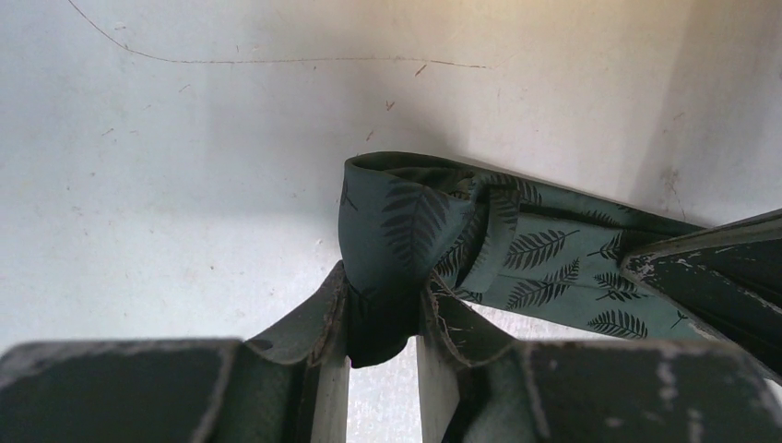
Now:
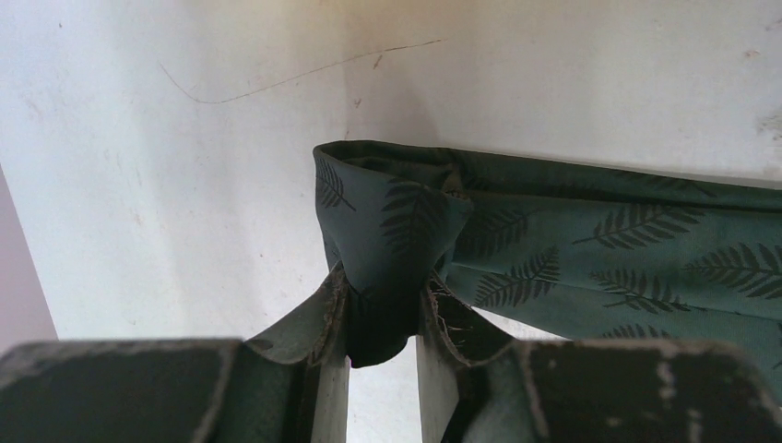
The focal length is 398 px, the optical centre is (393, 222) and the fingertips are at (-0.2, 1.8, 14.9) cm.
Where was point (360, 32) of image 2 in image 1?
[407, 35]
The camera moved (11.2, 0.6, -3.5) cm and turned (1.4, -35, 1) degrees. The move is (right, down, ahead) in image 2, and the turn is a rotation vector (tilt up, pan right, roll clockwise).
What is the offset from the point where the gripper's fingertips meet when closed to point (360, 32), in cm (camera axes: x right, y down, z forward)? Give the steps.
Same point in image 1: (407, 35)
Lens distortion: small
Without the rotation = (407, 35) rotated by (-1.4, 35, -1) degrees = (686, 0)
Disparity in x = 686 - 360 = 326 px
Pixels from centre = 686 - 393 = 293 px
Depth = (focal length * move right - pixels from centre * move ahead) / disparity = (398 * 11.2 - 293 * (-3.5)) / 326 = (4457.6 - (-1025.5)) / 326 = 5483.1 / 326 = 16.8 cm
Right of the camera = (x - centre x) * depth / focal length = (360 - 393) * 16.8 / 398 = -1.4 cm
Down from the camera = (y - centre y) * depth / focal length = (32 - 222) * 16.8 / 398 = -8.0 cm
From the fingertips = (right, down, depth) - fingertips = (-1.4, -8.0, 16.8) - (-0.2, 1.8, 14.9) = (-1.2, -9.8, 1.9) cm
Would the fingertips close on that exact spot? no
